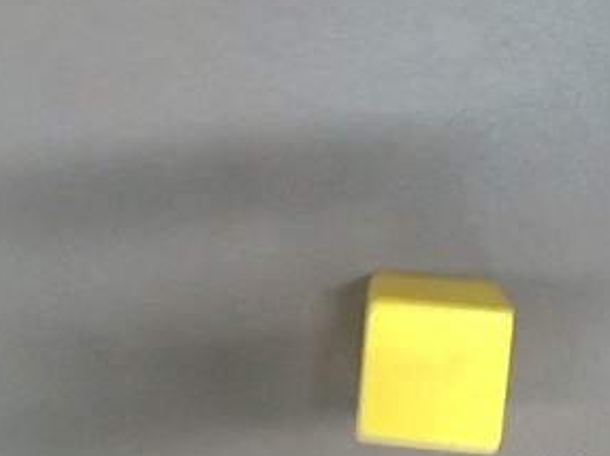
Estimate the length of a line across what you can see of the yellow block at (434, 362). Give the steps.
True span ≈ 5.0 cm
Edges: (361, 357), (510, 369)
Apparent span = √((510 − 361)² + (369 − 357)²) = 149 px
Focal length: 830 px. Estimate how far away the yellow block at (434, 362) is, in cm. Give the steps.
Depth = focal length × true span / apparent span = 830 × 5.0 / 149 = 27.9 cm
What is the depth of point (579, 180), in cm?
32.1
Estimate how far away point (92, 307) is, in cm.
33.0
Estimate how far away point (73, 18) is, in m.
0.321
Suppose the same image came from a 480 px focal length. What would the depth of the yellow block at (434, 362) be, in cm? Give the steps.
Depth = focal length × true span / apparent span = 480 × 5.0 / 149 = 16.1 cm
